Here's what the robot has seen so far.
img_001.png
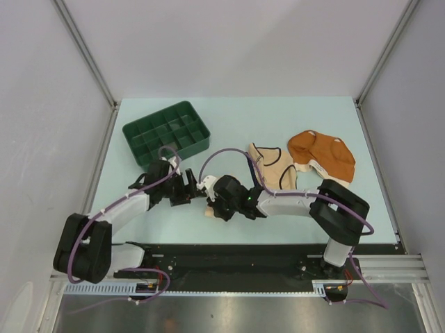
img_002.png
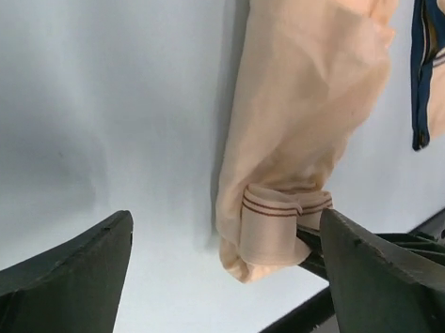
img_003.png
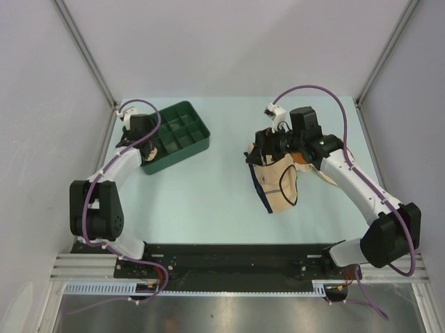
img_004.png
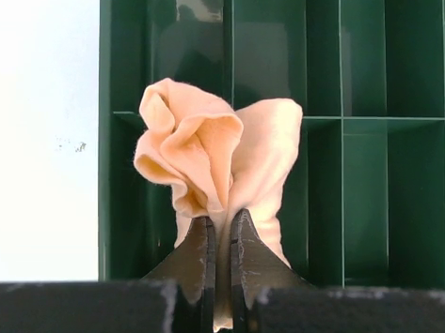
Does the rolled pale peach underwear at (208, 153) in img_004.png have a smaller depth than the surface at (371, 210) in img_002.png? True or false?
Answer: True.
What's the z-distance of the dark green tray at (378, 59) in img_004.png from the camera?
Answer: 26.7 centimetres.
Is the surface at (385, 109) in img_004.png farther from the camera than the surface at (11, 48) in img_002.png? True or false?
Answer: True.
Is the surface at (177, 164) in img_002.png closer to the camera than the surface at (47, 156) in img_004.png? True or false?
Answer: True.
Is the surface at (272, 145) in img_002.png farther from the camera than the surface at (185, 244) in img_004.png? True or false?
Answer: True.
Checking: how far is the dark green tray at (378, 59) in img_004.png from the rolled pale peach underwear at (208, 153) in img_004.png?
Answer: 19.5 centimetres.
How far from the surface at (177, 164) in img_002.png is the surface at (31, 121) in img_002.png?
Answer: 6.9 centimetres.
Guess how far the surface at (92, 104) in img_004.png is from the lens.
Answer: 26.1 centimetres.
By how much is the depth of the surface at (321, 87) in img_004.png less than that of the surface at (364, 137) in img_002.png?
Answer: 4.8 centimetres.
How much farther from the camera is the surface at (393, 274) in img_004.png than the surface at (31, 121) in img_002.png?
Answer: 11.8 centimetres.
